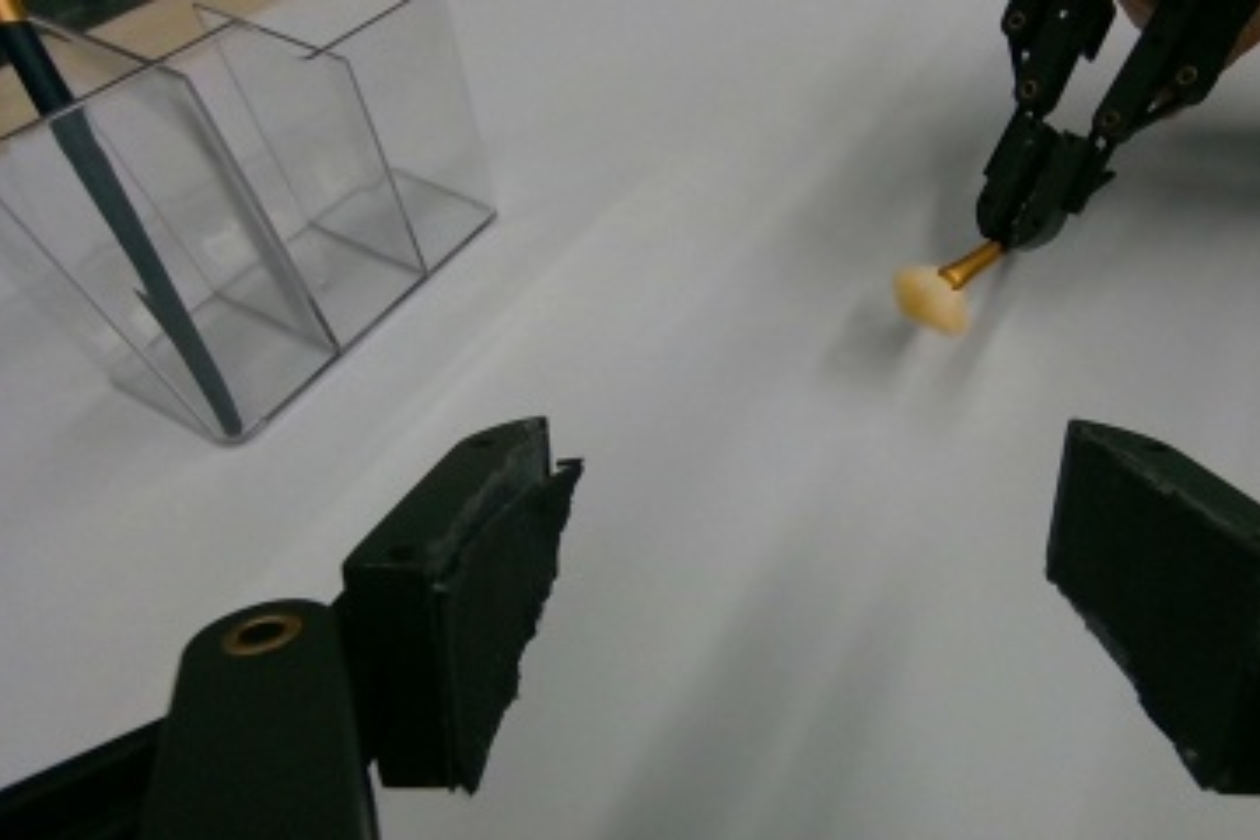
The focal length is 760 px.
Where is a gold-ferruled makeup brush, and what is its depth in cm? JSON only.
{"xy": [925, 285], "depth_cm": 22.5}
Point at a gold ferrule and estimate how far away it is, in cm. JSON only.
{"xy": [971, 264], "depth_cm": 24.0}
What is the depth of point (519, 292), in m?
0.268
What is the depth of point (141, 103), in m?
0.162
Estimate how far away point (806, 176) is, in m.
0.314
